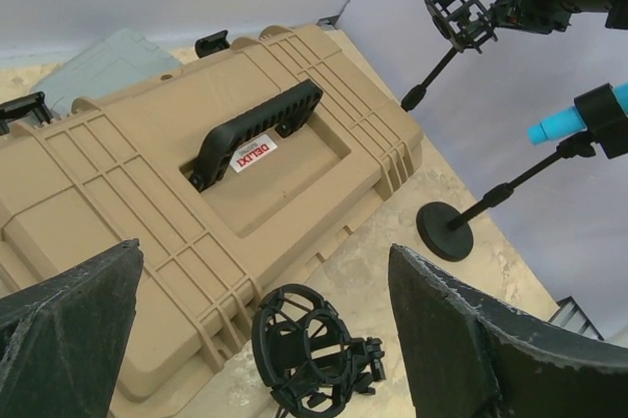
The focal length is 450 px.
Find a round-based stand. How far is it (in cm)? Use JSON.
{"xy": [449, 242], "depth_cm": 74.5}
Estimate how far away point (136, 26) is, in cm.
71.1
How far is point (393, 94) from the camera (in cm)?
97.3
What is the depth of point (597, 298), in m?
0.769
